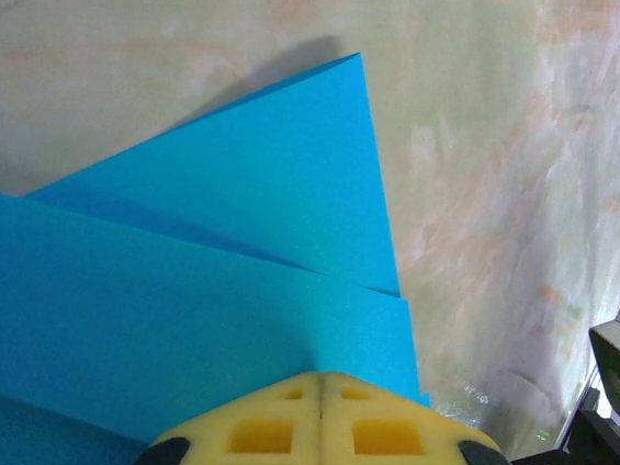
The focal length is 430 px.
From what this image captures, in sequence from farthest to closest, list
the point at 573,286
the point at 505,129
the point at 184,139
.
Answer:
the point at 573,286 > the point at 505,129 > the point at 184,139

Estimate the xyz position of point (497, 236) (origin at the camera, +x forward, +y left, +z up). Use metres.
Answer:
(0.166, -0.073, -0.001)

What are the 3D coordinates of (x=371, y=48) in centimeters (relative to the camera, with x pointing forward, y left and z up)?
(9.2, -1.3, 3.9)

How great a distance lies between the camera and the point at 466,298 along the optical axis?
0.155 m

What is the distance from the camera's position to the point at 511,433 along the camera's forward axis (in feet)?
0.783

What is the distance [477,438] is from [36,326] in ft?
0.208

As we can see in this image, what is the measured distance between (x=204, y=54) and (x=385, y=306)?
0.232 ft

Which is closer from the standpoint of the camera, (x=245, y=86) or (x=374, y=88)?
(x=245, y=86)

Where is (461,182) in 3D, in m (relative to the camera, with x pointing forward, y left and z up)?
(0.135, -0.048, 0.016)

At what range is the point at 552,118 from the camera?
7.56 inches

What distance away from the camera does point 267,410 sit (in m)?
0.073

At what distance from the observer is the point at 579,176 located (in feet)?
0.819

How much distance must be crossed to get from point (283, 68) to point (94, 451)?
2.67 inches

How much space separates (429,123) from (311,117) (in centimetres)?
4.8

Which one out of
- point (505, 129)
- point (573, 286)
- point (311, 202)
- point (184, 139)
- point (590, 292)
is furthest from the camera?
point (590, 292)

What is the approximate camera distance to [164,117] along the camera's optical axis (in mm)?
61

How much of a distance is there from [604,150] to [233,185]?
307 mm

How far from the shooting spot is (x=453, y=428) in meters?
0.067

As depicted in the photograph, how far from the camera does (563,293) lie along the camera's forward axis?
0.270m

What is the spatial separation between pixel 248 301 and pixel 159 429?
0.024 metres

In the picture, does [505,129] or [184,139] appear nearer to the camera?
[184,139]

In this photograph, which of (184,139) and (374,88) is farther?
(374,88)

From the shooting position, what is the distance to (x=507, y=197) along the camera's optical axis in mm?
167
